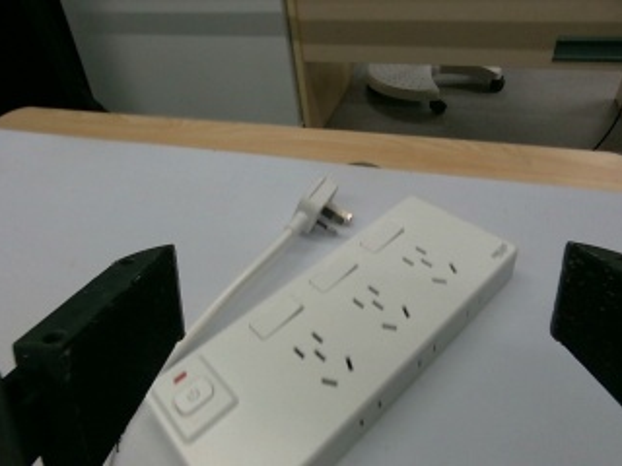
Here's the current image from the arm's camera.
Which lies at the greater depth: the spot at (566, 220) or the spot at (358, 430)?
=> The spot at (566, 220), it's more distant.
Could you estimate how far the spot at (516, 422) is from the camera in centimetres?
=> Maybe 20.1 centimeters.
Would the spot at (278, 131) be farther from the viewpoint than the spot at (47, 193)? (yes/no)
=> Yes.
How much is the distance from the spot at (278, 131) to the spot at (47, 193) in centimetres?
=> ~24.5 centimeters
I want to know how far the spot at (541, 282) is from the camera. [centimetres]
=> Its depth is about 26.3 centimeters.
